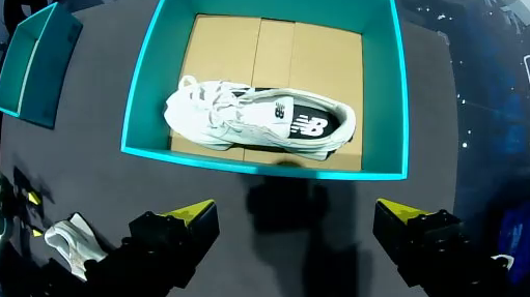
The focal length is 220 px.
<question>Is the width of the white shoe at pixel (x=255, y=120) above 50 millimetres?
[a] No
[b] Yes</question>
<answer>b</answer>
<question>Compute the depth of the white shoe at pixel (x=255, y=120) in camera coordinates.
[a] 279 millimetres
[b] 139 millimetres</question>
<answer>a</answer>
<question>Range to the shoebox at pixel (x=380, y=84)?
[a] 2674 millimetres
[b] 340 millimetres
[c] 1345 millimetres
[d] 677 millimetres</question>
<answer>b</answer>
